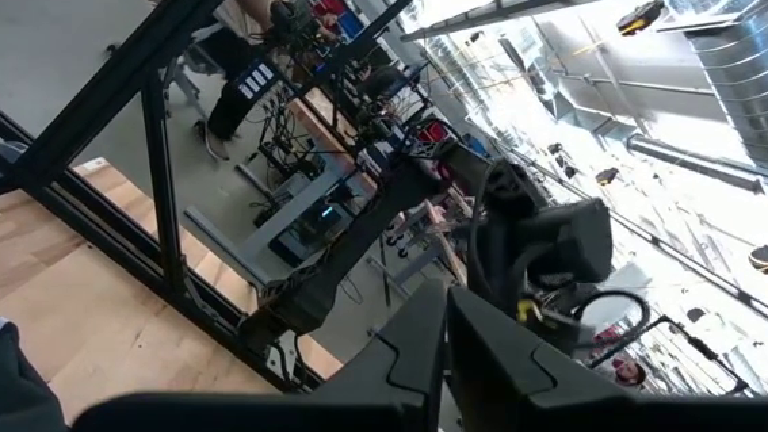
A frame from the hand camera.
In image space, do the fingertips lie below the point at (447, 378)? No.
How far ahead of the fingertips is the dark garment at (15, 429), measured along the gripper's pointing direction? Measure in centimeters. About 10.9 centimeters.
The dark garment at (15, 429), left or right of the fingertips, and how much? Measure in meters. Around 0.242 meters left.
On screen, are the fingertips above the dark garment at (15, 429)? Yes.
